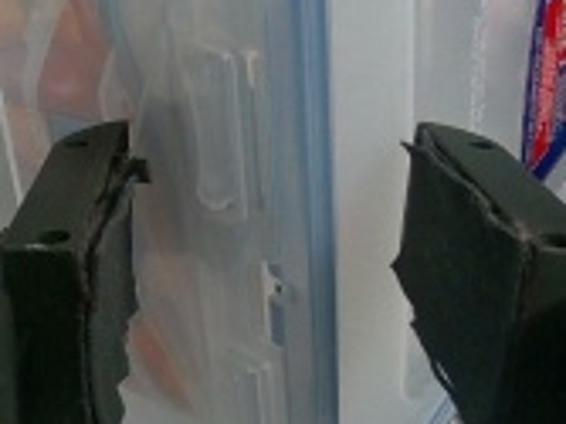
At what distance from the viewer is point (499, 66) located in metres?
0.18

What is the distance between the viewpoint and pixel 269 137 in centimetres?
9.3

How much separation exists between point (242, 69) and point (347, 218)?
0.03 m

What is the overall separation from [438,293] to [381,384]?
1.91 inches

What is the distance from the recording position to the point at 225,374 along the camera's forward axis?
12.0cm

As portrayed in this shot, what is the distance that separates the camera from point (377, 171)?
0.12 meters

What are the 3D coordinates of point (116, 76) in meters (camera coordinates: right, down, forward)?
(-0.026, -0.021, 0.112)

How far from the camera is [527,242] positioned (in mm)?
79

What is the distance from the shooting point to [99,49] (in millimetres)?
113

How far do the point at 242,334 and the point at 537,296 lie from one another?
0.153ft

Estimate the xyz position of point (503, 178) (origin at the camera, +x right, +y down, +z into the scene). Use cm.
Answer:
(2.7, -0.4, 9.3)

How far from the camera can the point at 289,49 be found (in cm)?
8.8

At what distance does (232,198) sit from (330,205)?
1.3 cm

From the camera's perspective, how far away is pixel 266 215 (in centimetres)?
9.8

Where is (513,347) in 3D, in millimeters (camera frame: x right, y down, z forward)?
(24, 14, 81)

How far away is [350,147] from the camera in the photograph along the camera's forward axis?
0.10m

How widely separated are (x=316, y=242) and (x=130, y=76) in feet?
0.12
